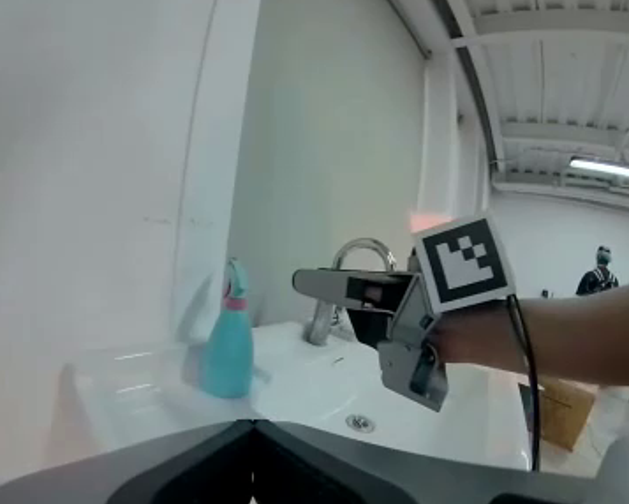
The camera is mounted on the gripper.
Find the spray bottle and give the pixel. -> (229,346)
